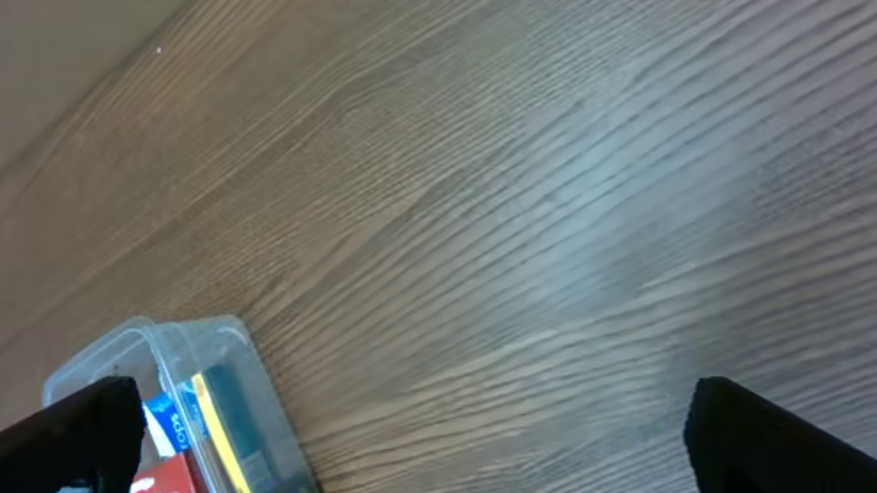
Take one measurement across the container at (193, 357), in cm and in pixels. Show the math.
Physical size ~ 19.3 cm
Opposite edges: (103, 336), (315, 482)
Apparent size = sqrt((315 - 103)**2 + (482 - 336)**2) = 257 px
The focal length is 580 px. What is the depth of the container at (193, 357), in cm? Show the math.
Depth = focal length * physical size / apparent size = 580 * 19.3 / 257 = 43.6 cm
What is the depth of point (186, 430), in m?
0.41
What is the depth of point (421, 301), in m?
0.41
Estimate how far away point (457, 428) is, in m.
0.40
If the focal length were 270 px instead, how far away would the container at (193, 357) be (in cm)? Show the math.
Depth = focal length * physical size / apparent size = 270 * 19.3 / 257 = 20.3 cm
